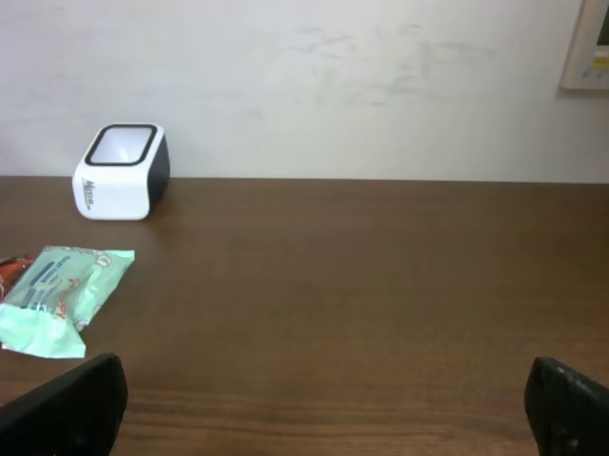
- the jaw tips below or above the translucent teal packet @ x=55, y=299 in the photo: below
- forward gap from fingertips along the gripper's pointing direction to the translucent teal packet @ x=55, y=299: 0.19 metres
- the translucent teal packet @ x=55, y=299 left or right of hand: left
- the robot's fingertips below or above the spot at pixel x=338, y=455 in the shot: above
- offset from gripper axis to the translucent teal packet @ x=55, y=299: left by 0.21 metres, then down by 0.11 metres
